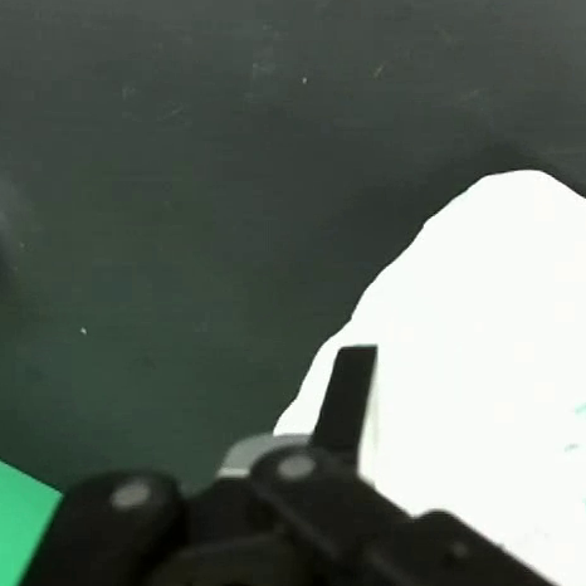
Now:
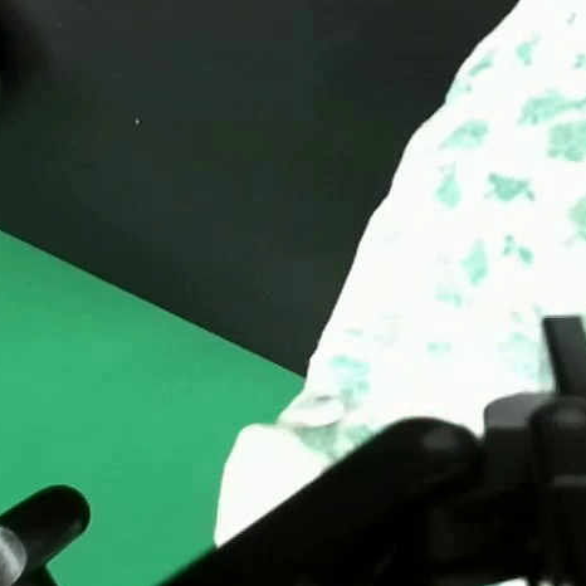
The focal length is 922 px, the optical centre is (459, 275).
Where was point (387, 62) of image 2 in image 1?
[309, 283]
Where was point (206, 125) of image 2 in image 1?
[146, 334]
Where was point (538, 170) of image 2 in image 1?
[404, 379]
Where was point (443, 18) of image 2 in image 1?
[357, 248]
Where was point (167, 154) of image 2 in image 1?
[108, 360]
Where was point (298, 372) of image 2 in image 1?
hidden
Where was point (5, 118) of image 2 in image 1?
out of view
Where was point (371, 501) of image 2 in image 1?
on the gripper
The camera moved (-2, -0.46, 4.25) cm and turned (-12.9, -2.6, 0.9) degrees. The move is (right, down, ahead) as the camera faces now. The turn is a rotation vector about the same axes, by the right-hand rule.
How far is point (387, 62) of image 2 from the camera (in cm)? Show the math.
Match in image 1: (309, 283)
Lens distortion: small
Without the rotation = (309, 283) rotated by (12.9, 2.6, -0.9) degrees = (347, 75)
Parallax in x = 347 - 387 = -40 px
Pixels from centre = 347 - 459 = -112 px
Depth = (focal length * move right - pixels from centre * move ahead) / parallax = (922 * (-2) - (-112) * 4.25) / (-40) = (-1844 - (-476)) / (-40) = -1368 / (-40) = 34.2 cm
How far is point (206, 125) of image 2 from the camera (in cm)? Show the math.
Match in image 1: (146, 334)
Lens distortion: small
Without the rotation = (146, 334) rotated by (12.9, 2.6, -0.9) degrees = (188, 130)
Parallax in x = 188 - 206 = -18 px
Pixels from centre = 188 - 459 = -271 px
Depth = (focal length * move right - pixels from centre * move ahead) / parallax = (922 * (-2) - (-271) * 4.25) / (-18) = (-1844 - (-1151.75)) / (-18) = -692.25 / (-18) = 38.5 cm
